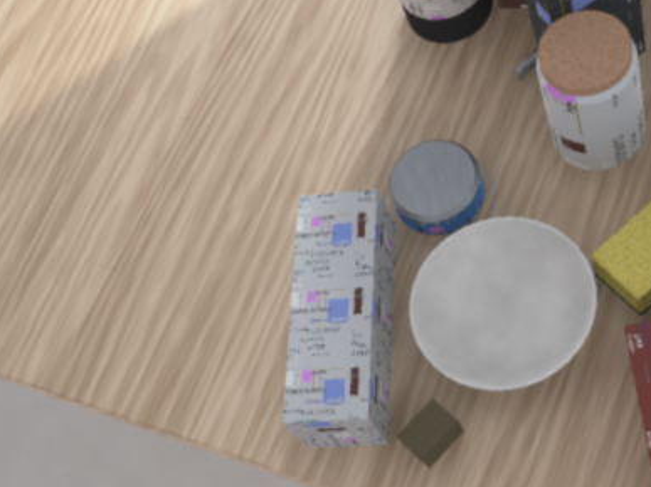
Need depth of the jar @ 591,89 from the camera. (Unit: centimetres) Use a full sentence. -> The range from the camera to the jar @ 591,89 is 100.2 centimeters.
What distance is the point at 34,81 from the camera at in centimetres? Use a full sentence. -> The camera sees the point at 34,81 at a depth of 135.3 centimeters.
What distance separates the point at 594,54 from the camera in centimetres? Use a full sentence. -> From where the picture was taken, the point at 594,54 is about 101.0 centimeters away.
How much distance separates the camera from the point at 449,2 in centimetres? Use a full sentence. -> Measured from the camera, the point at 449,2 is 117.0 centimeters away.
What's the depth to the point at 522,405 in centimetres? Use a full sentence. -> Along the camera's viewing axis, the point at 522,405 is 104.0 centimeters out.
